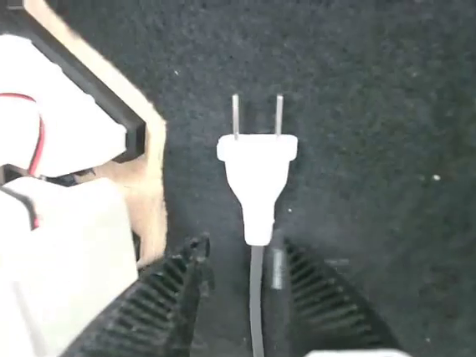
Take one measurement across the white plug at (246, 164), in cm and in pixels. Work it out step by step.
Physical span ≈ 2.4 cm
Endpoints: (217, 156), (287, 177)
Span in pixels = √((287 - 217)² + (177 - 156)²) = 73 px
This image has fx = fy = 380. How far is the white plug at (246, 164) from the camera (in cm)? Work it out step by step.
Depth = focal length × physical span / span in pixels = 380 × 2.4 / 73 = 12.5 cm
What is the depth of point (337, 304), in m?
0.095
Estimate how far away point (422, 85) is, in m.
0.107
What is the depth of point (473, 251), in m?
0.125
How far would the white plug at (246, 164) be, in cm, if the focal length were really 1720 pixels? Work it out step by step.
Depth = focal length × physical span / span in pixels = 1720 × 2.4 / 73 = 56.5 cm
